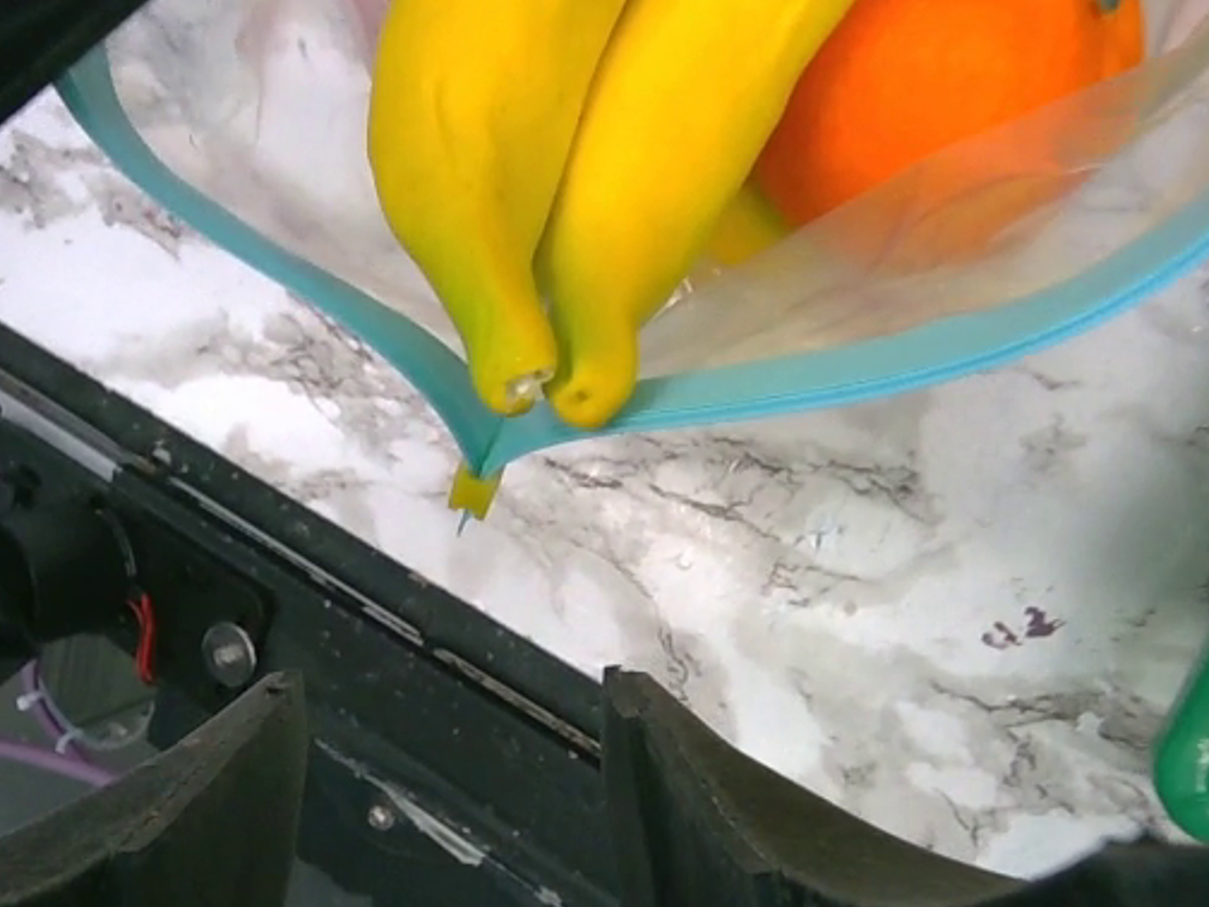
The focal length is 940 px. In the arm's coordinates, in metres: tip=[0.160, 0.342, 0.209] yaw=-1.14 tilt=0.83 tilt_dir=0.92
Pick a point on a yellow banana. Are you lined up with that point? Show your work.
Yellow banana: pixel (696, 75)
Going straight down, the gripper lands at: (746, 545)
Error right in the picture: about 0.029 m (measured parallel to the ground, though from here the point appears left of the landing spot)
Error up in the picture: about 0.096 m
Picture right, in the arm's axes = (cos(yaw), sin(yaw)) = (cos(-1.14), sin(-1.14)) = (0.418, -0.909)
Picture up, in the arm's axes = (-sin(yaw), cos(yaw)) = (0.909, 0.418)
Move = error right * picture right + error up * picture up = 0.029 * (0.418, -0.909) + 0.096 * (0.909, 0.418) = (0.099, 0.014) m
Goal = tip + move = (0.160, 0.342) + (0.099, 0.014) = (0.259, 0.356) m
Length of the move = sqrt(0.099^2 + 0.014^2) = 0.100 m
Lined up (within 0.02 m)? 0.100 >= 0.02, so no
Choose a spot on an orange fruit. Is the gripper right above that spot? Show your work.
Orange fruit: pixel (922, 73)
Going straight down, the gripper lands at: (746, 545)
Error right in the picture: about 0.059 m
Error up in the picture: about 0.102 m
Picture right, in the arm's axes = (cos(yaw), sin(yaw)) = (cos(-1.14), sin(-1.14)) = (0.418, -0.909)
Picture up, in the arm's axes = (-sin(yaw), cos(yaw)) = (0.909, 0.418)
Move = error right * picture right + error up * picture up = 0.059 * (0.418, -0.909) + 0.102 * (0.909, 0.418) = (0.117, -0.011) m
Goal = tip + move = (0.160, 0.342) + (0.117, -0.011) = (0.277, 0.331) m
Length of the move = sqrt(0.117^2 + (-0.011)^2) = 0.118 m
Lined up (within 0.02 m)? 0.118 >= 0.02, so no
